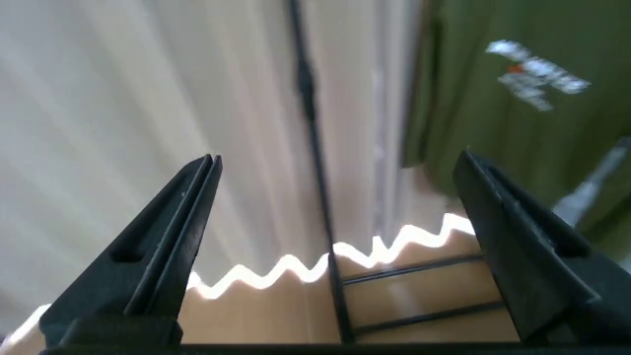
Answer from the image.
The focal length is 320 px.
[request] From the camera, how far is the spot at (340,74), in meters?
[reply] 0.675 meters
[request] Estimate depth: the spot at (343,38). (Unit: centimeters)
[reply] 61.6 centimeters
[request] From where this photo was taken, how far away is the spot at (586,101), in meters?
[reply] 0.447 meters
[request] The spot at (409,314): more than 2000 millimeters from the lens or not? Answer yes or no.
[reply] No
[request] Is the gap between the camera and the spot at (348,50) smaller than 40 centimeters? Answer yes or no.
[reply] No
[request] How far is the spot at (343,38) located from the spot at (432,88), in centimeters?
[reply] 20.5 centimeters
